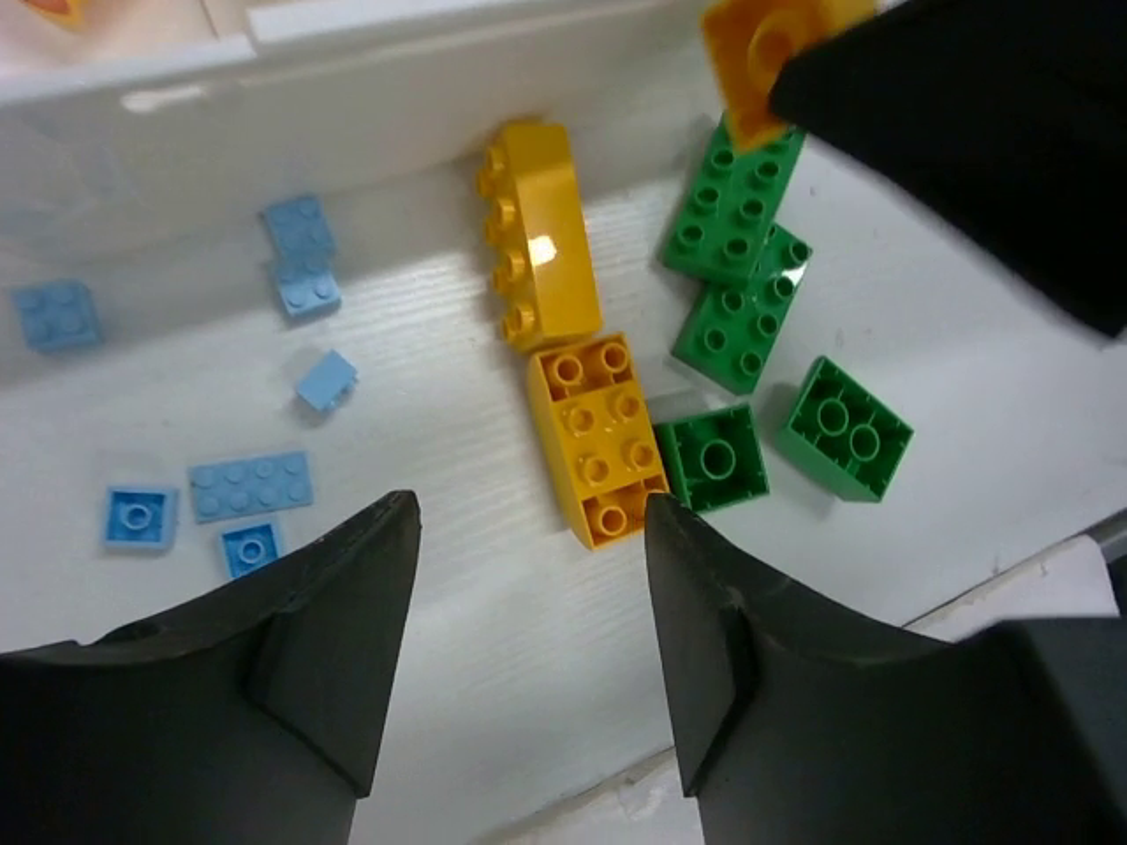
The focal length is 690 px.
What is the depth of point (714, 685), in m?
0.088
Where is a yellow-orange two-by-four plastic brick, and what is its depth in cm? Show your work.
Location: (585, 391)
Opposite edges: (547, 456), (650, 425)
Size in the image = √((650 - 547)² + (456 - 425)²) = 108 px
Actual size ≈ 3.4 cm
Distance from the camera = focal length · actual size / size in the image = 690 · 3.4 / 108 = 21.7 cm
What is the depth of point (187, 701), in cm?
5.8
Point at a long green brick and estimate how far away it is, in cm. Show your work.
Location: (839, 435)
Opposite edges: (798, 402), (894, 474)
Size in the image = √((894 - 798)² + (474 - 402)²) = 120 px
Actual size ≈ 4.5 cm
Distance from the camera = focal length · actual size / size in the image = 690 · 4.5 / 120 = 25.9 cm
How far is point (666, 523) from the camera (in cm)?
12.4
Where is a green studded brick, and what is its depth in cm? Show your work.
Location: (710, 449)
Opposite edges: (700, 413), (723, 506)
Size in the image = √((723 - 700)² + (506 - 413)²) = 96 px
Actual size ≈ 3.1 cm
Distance from the camera = focal length · actual size / size in the image = 690 · 3.1 / 96 = 22.3 cm
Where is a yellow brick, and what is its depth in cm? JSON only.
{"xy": [752, 36], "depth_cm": 14.9}
